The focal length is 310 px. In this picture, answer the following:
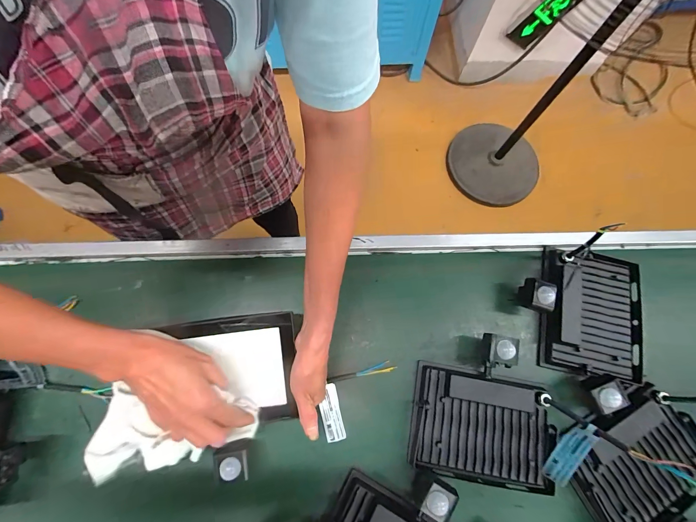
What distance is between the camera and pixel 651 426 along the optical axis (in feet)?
1.393

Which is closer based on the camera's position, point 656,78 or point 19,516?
point 19,516

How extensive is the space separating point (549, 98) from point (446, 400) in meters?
1.050

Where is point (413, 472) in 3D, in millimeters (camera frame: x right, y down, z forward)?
(84, 273, 400)

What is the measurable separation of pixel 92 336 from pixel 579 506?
1.942ft

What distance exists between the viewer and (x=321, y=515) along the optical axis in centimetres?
38.4

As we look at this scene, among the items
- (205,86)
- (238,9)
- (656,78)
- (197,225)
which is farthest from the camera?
(656,78)

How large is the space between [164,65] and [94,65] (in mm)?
35

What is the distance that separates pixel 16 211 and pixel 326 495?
5.138 ft

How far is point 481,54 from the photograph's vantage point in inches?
52.49

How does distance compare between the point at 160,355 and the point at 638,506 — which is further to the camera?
the point at 638,506

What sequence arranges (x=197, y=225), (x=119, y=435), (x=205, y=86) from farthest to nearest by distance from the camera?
1. (x=197, y=225)
2. (x=119, y=435)
3. (x=205, y=86)

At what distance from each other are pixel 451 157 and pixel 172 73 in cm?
139.8

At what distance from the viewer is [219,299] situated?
0.452 meters

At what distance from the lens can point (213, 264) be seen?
467mm

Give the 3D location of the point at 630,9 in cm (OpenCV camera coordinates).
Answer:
(65.1, -58.0, 71.6)

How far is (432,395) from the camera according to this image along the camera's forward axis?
0.417 meters

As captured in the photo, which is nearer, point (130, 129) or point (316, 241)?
point (130, 129)

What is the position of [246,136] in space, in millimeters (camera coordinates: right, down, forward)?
(-149, -182, 454)

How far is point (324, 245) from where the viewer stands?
323mm

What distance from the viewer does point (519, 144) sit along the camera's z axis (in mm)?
1235

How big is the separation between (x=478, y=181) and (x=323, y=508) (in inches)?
52.10

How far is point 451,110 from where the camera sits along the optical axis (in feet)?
4.830
